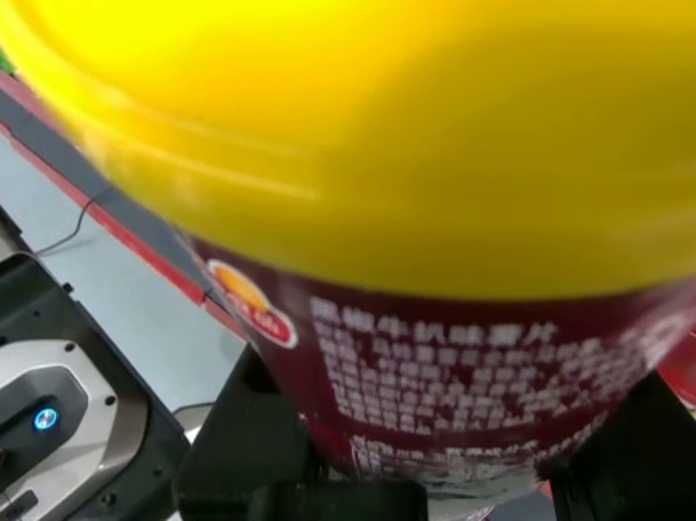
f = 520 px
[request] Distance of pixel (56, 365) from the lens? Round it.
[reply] ~0.4 m.
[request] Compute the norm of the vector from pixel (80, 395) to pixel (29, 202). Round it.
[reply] ~1.3 m.
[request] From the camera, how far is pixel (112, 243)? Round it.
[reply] ~1.4 m.
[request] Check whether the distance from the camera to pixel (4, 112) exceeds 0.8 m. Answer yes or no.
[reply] Yes.
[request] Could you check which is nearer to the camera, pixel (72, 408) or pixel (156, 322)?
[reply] Pixel (72, 408).
